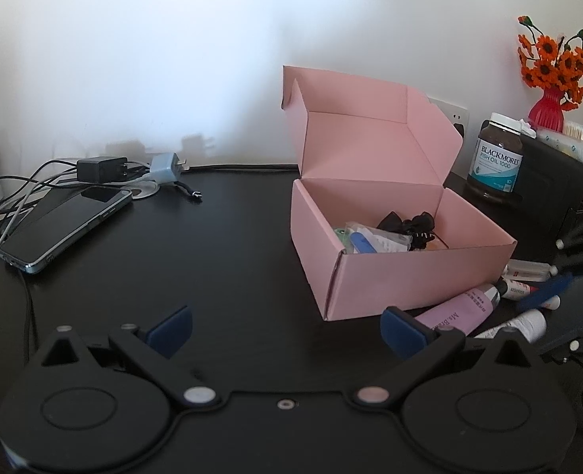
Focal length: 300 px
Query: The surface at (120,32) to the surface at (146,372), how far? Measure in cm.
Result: about 48.0cm
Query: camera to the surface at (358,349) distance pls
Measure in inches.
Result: about 7.0in
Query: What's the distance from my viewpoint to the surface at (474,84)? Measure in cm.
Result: about 53.6cm
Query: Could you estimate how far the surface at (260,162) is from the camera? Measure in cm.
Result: about 49.3cm
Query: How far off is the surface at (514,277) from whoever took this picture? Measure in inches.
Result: about 10.0in
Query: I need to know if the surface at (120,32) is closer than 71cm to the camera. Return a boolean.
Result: true
